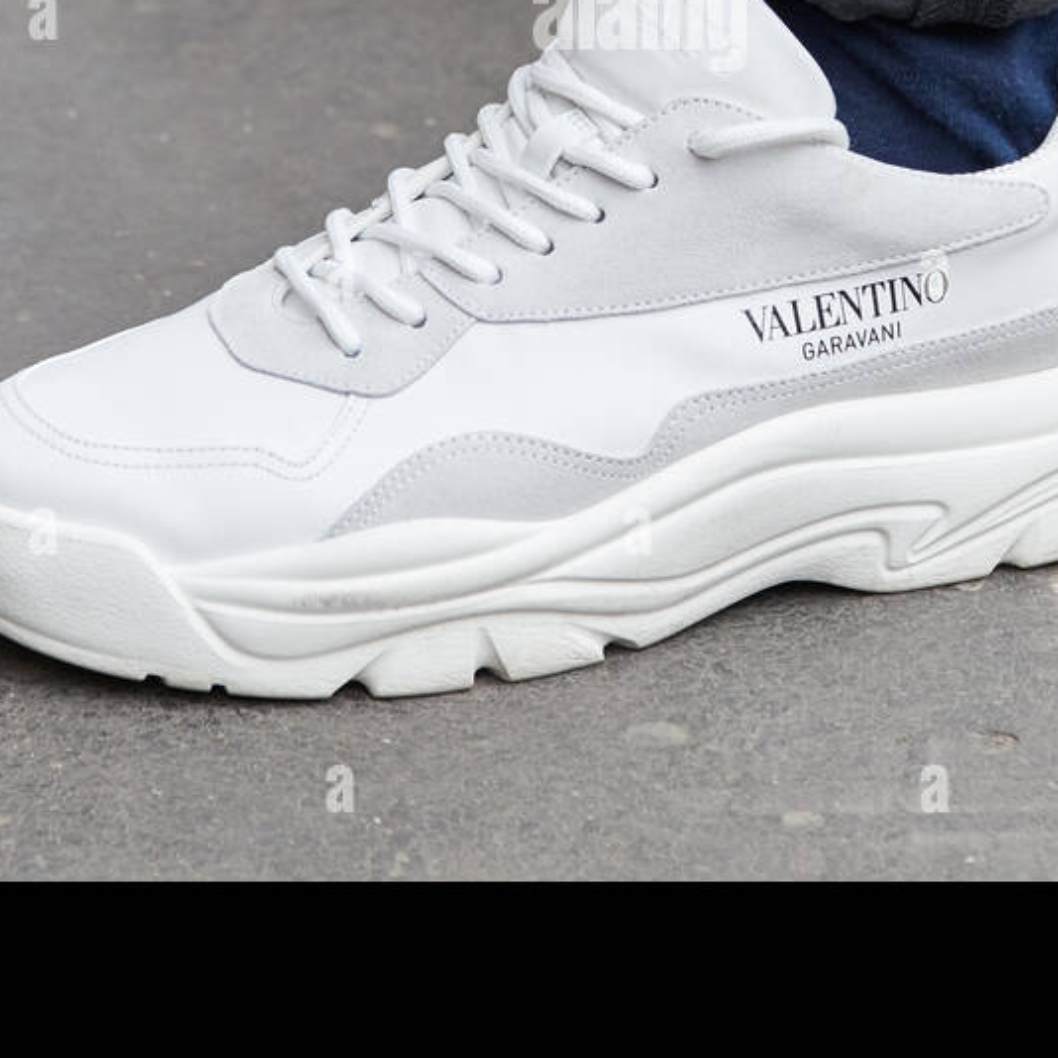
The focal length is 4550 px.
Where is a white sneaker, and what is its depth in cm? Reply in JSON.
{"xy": [629, 371], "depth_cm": 96.5}
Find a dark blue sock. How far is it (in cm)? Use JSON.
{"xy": [940, 82], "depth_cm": 97.0}
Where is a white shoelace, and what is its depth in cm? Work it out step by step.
Location: (482, 207)
Opposite edges: (286, 288), (831, 117)
Size in the image = √((831 - 286)² + (288 - 117)²) = 571 px
Real size ≈ 12.1 cm
Depth = focal length · real size / size in the image = 4550 · 12.1 / 571 = 96.4 cm
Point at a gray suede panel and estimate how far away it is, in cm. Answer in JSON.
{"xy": [724, 415], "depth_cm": 97.0}
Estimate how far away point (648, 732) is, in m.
0.95
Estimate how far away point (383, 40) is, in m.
1.22
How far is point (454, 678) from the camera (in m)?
0.96
